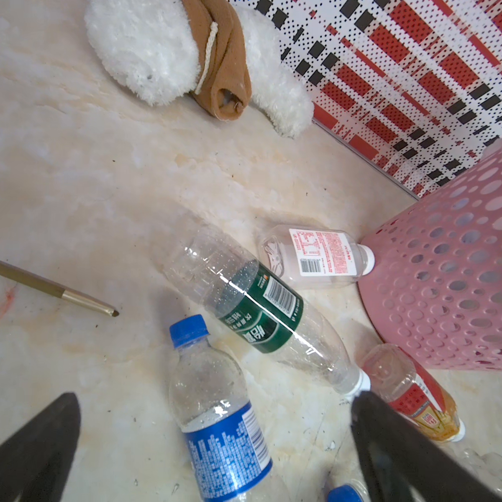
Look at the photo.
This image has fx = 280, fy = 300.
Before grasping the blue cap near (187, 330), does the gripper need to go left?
yes
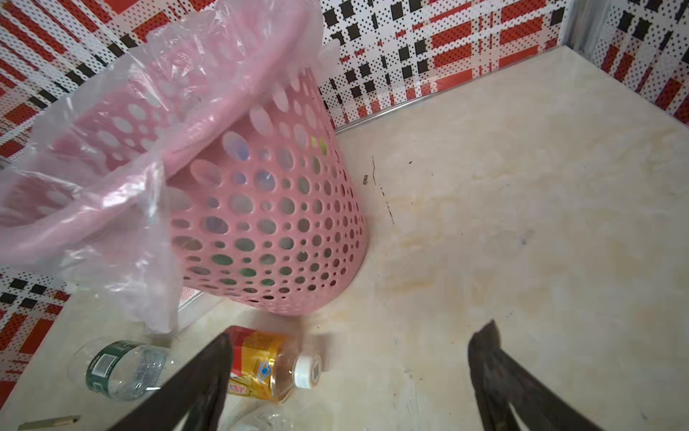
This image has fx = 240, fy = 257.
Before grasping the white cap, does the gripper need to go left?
yes
